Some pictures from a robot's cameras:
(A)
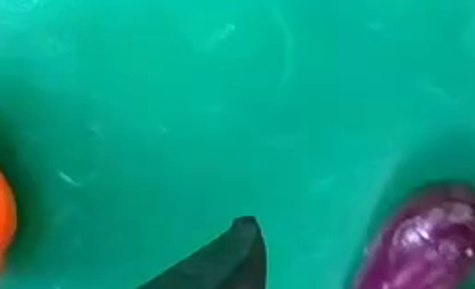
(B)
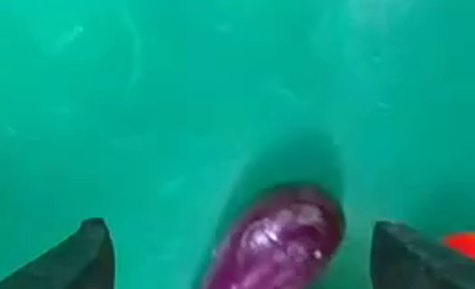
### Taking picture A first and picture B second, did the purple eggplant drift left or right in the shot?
Left

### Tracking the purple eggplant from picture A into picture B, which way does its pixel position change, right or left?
Left

